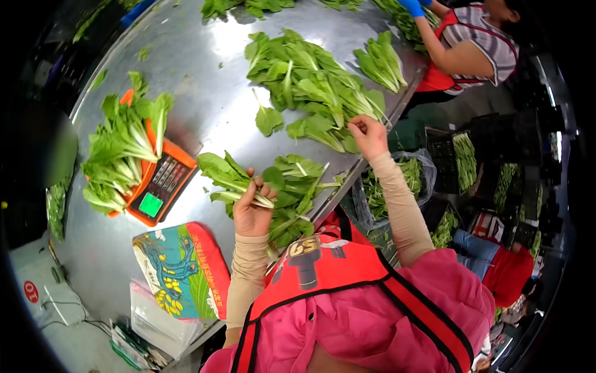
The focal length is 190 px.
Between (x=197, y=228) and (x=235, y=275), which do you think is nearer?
(x=235, y=275)

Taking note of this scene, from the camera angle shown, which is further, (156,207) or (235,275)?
(156,207)

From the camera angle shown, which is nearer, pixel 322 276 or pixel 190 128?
pixel 322 276

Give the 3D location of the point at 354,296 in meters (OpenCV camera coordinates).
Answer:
(0.079, 0.139, 0.197)

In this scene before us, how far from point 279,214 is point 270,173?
10.6cm

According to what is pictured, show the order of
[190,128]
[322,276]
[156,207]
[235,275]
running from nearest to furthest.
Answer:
[322,276] < [235,275] < [156,207] < [190,128]

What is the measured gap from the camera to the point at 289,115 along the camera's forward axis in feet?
1.575

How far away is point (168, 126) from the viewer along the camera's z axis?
1.468ft

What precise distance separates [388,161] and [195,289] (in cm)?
62.0

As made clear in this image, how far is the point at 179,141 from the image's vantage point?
0.458 m

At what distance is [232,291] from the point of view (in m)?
0.322

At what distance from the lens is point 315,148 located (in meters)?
0.500

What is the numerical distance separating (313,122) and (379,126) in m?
0.168

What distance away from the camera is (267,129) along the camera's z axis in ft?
1.540

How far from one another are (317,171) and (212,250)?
353 millimetres

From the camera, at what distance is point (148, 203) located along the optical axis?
39.8cm

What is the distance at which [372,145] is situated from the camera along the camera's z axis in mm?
354

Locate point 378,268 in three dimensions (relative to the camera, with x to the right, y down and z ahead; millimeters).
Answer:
(126, 121, 232)

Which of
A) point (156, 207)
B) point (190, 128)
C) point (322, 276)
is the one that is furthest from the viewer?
point (190, 128)

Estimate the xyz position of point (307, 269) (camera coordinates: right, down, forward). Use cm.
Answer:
(2.5, 12.4, 25.4)

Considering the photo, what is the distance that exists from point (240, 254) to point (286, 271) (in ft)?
0.344

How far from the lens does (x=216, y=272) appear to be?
47.2cm

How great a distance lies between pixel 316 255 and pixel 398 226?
19.5 centimetres
